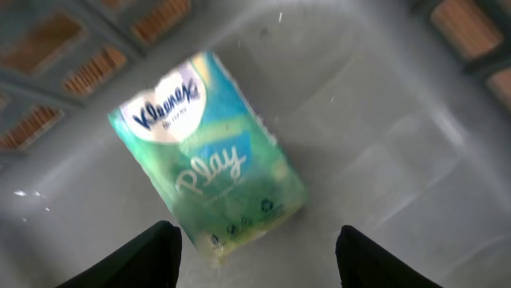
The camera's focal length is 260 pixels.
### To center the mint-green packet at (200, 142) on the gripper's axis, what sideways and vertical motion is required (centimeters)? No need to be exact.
The gripper should go 2 cm to the left and 3 cm up.

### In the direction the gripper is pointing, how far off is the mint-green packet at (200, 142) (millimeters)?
19 mm along the approach axis.

